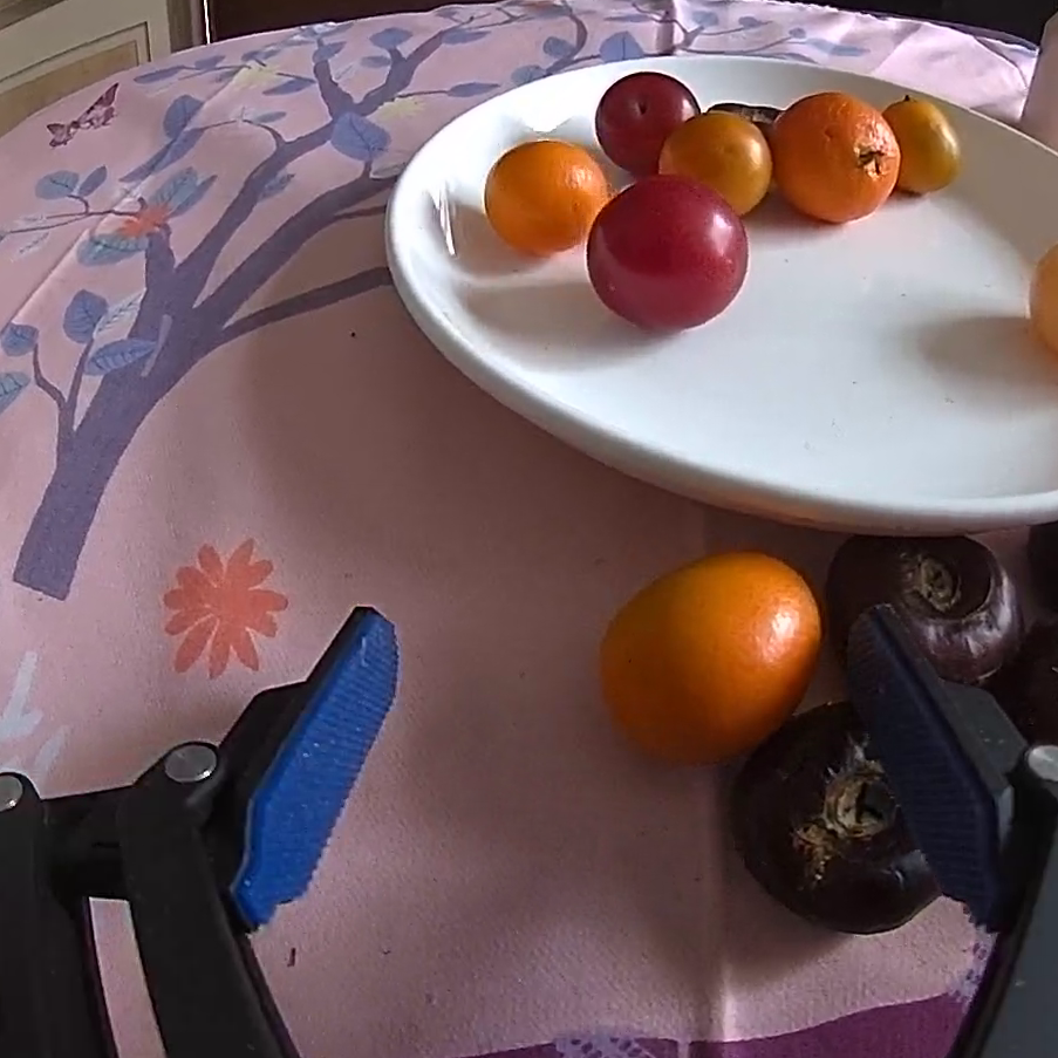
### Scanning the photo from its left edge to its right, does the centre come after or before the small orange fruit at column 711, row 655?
before

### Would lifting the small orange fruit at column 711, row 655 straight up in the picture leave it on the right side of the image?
yes

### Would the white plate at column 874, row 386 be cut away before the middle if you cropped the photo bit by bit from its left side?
no

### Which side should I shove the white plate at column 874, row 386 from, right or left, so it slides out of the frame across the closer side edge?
left

